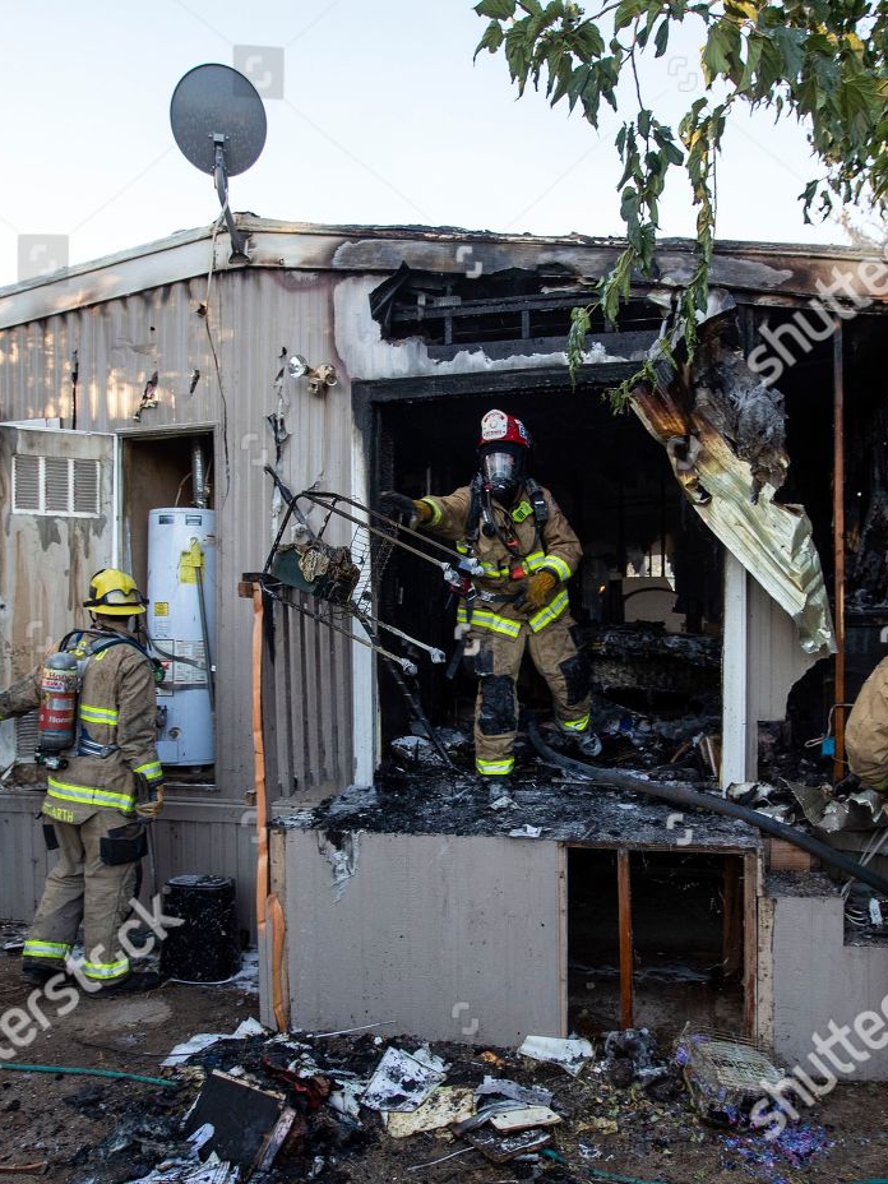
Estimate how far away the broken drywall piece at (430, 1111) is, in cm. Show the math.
Edge pixels: (385, 1122), (474, 1098)
Physical size ≈ 38.8 cm
Apparent size = sqrt((474 - 385)^2 + (1122 - 1098)^2) = 92 px
Focal length ≈ 880 px
Distance = focal length * physical size / apparent size = 880 * 38.8 / 92 = 371.1 cm
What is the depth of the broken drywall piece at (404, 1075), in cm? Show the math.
Edge pixels: (370, 1079), (445, 1079)
Physical size ≈ 33.6 cm
Apparent size = 445 - 370 = 75 px
Distance = focal length * physical size / apparent size = 880 * 33.6 / 75 = 394.2 cm
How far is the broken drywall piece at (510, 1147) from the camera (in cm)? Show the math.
Edge pixels: (468, 1138), (551, 1139)
Physical size ≈ 32.7 cm
Apparent size = sqrt((551 - 468)^2 + (1139 - 1138)^2) = 83 px
Distance = focal length * physical size / apparent size = 880 * 32.7 / 83 = 346.7 cm
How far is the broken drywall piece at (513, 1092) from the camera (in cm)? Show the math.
Edge pixels: (474, 1095), (551, 1093)
Physical size ≈ 33.4 cm
Apparent size = sqrt((551 - 474)^2 + (1095 - 1093)^2) = 77 px
Distance = focal length * physical size / apparent size = 880 * 33.4 / 77 = 381.7 cm
